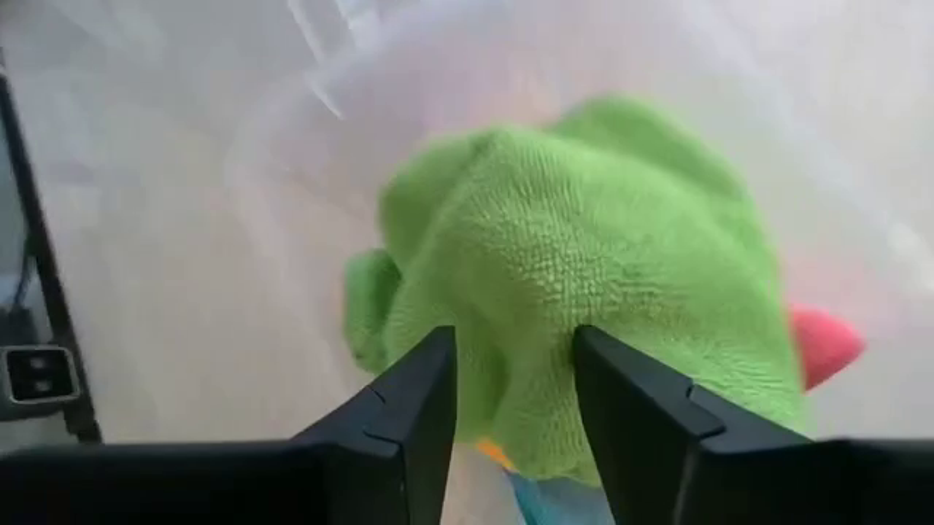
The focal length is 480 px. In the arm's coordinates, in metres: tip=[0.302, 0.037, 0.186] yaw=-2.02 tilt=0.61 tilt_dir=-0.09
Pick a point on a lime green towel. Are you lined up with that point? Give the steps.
Lime green towel: at (584, 235)
Going straight down, the gripper lands at: (521, 345)
Offset right in the picture ~ 0.016 m
Offset up in the picture ~ 0.024 m
Picture right, in the arm's axes = (cos(yaw), sin(yaw)) = (cos(-2.02), sin(-2.02)) = (-0.434, -0.901)
Picture up, in the arm's axes = (-sin(yaw), cos(yaw)) = (0.901, -0.434)
Move = offset right * picture right + offset up * picture up = 0.016 * (-0.434, -0.901) + 0.024 * (0.901, -0.434) = (0.015, -0.025) m
New position = tip + move = (0.302, 0.037) + (0.015, -0.025) = (0.317, 0.012) m
Length of the move = sqrt(0.015**2 + (-0.025)**2) = 0.029 m
Lined up (within 0.02 m)? 0.029 >= 0.02, so no
